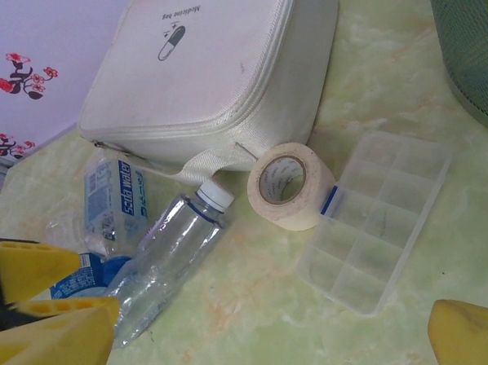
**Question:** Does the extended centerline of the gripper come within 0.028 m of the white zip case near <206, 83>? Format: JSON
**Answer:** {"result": false}

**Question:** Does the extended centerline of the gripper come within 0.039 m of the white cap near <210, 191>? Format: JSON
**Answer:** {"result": false}

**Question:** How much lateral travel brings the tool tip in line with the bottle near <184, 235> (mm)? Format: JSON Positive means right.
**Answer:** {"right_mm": -71}

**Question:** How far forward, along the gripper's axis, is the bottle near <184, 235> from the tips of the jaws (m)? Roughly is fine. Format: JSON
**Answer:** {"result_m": 0.17}

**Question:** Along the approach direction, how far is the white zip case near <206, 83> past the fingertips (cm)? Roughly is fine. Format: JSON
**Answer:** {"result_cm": 20}

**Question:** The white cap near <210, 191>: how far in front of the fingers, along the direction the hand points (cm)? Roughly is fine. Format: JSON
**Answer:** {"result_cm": 19}

